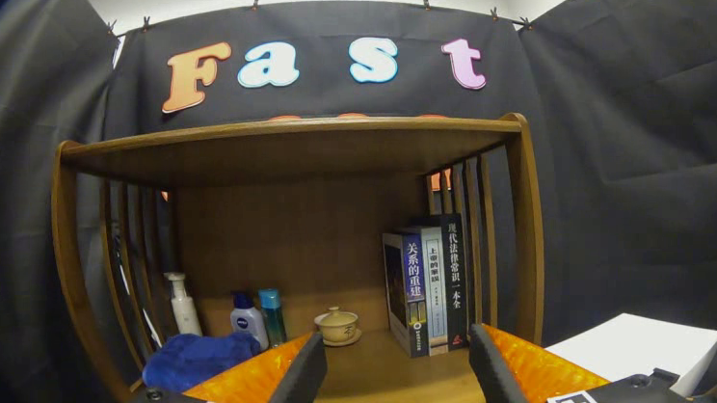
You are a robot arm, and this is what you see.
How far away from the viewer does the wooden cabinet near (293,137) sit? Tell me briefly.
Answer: 306 millimetres or so.
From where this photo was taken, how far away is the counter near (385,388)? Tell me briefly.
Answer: 362 millimetres from the camera.
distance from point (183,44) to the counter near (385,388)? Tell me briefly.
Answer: Close to 1638 millimetres.
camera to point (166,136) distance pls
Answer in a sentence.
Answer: It's about 270 millimetres away.
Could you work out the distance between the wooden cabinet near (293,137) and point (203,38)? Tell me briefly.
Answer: Somewhere around 1370 millimetres.
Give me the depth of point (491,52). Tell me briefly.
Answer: About 1495 millimetres.
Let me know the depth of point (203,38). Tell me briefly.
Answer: Approximately 1171 millimetres.
